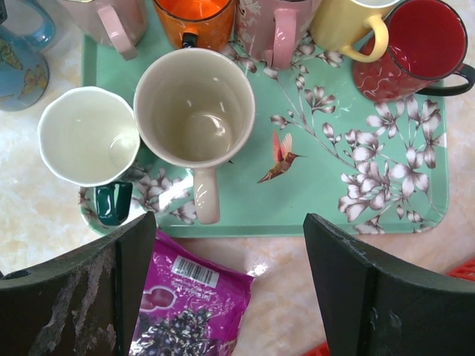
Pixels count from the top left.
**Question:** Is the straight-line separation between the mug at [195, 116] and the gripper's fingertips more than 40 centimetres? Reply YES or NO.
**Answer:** NO.

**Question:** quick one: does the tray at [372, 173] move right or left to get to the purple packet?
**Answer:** left

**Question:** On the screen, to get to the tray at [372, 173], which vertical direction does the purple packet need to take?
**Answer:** up

